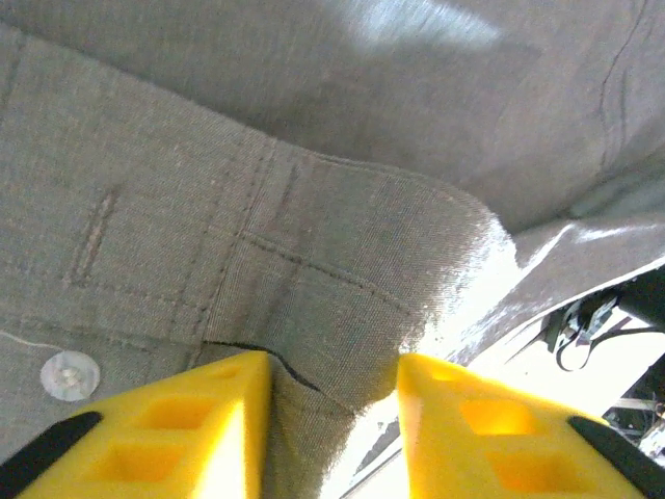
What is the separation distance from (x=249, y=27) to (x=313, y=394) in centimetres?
8.6

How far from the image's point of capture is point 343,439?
9.2cm

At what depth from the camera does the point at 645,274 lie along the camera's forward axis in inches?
12.89

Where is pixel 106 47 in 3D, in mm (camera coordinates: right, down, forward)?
(-44, -40, 79)

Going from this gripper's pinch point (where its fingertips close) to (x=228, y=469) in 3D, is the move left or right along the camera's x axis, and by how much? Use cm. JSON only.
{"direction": "left", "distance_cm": 1.7}

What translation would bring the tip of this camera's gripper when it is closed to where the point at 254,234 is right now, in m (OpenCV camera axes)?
(-0.020, -0.033, 0.008)

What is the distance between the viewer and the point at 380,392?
0.303 feet

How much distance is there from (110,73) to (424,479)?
9.9cm

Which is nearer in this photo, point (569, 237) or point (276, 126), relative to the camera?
point (276, 126)

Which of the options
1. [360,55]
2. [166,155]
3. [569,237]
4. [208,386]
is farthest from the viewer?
[569,237]

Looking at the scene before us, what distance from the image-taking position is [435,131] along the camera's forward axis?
14.8cm

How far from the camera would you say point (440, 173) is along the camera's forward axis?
161 mm

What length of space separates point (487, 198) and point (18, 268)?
0.174 metres

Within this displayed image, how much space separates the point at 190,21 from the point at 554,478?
0.106m

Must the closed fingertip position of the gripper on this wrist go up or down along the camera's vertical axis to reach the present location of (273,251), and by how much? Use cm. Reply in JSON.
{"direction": "up", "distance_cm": 2.9}

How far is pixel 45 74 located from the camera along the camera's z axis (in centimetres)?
7.7

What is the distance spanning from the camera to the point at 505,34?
14.2 cm

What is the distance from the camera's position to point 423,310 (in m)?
0.093

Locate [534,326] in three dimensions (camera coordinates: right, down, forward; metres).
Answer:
(0.159, 0.062, 0.316)

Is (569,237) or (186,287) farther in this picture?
(569,237)

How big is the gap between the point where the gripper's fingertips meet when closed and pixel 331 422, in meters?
0.011

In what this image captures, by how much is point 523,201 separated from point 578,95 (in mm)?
54

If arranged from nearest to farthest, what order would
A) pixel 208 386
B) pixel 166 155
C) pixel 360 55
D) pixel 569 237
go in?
pixel 208 386
pixel 166 155
pixel 360 55
pixel 569 237

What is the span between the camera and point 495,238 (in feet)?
0.320

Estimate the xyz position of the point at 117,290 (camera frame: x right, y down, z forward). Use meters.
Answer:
(-0.051, 0.010, 0.097)

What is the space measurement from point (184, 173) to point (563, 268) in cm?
17.4

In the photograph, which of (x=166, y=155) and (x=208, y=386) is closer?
(x=208, y=386)
